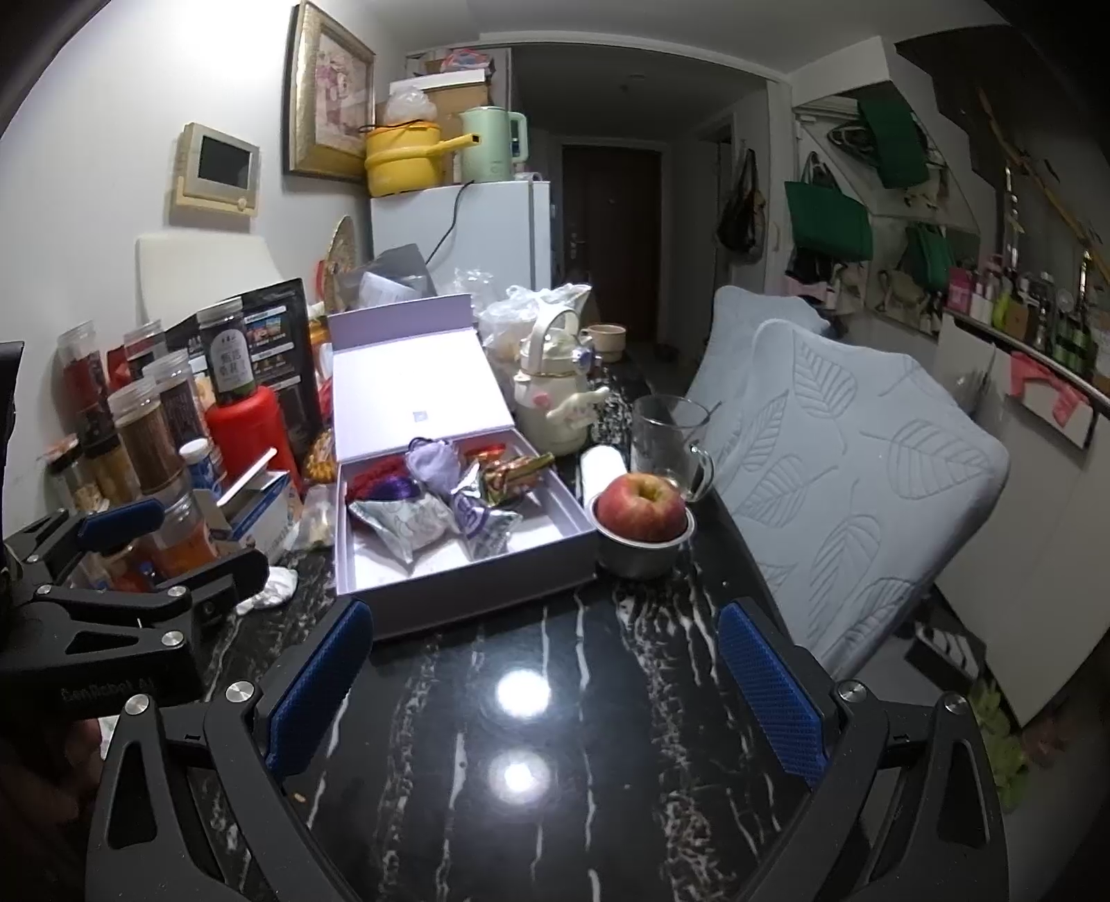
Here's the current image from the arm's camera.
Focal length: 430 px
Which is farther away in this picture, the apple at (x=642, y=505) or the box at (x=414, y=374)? The more distant is the box.
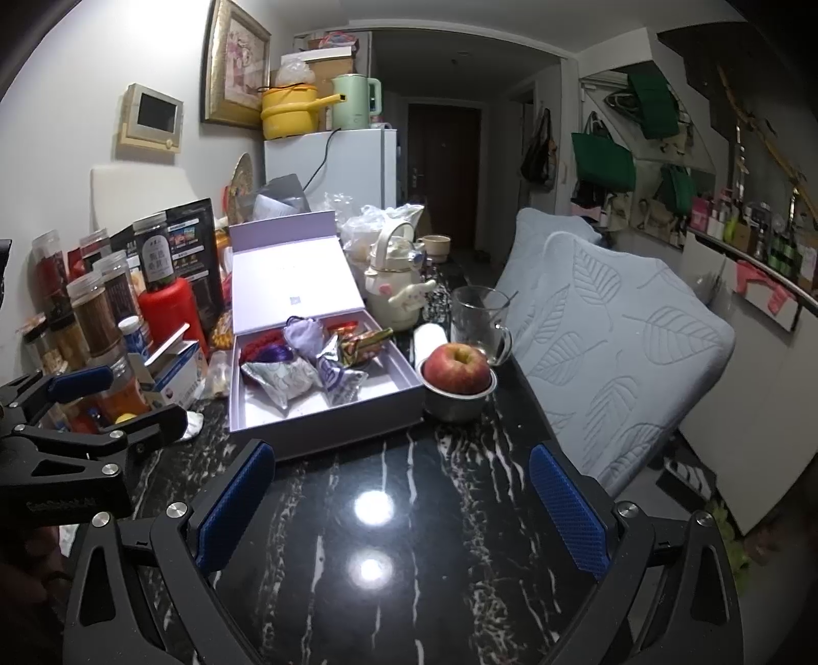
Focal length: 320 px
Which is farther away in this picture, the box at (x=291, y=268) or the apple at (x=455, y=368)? The more distant is the box.
